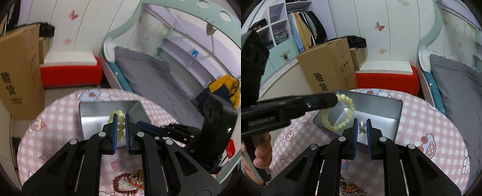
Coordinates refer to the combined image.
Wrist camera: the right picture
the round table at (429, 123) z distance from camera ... 6.7 inches
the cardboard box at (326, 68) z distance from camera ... 27.5 inches
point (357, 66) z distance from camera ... 41.7 inches
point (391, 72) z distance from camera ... 38.9 inches
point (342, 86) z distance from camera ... 32.5 inches
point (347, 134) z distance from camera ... 3.5 inches
